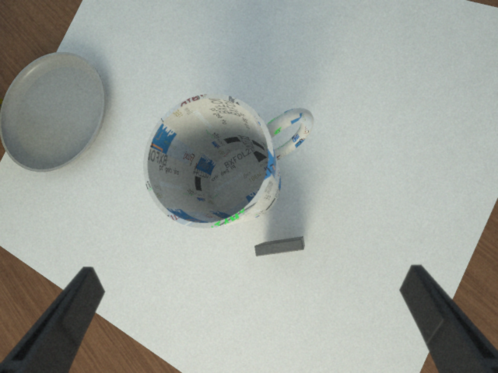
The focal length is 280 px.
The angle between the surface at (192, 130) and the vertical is 3 deg.
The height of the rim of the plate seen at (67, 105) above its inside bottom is 0.4 inches.
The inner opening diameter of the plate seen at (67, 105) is 5.6 inches.
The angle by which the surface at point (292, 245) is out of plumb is 90 deg.
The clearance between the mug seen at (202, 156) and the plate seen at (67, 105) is 5.3 inches.
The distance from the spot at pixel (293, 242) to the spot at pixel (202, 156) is 4.5 inches.
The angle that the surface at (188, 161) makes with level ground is 87 deg.
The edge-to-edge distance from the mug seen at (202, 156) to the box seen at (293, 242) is 0.8 inches.
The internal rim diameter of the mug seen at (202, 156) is 3.2 inches.
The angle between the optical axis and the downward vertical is 14 deg.
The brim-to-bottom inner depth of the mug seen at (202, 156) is 4.1 inches.
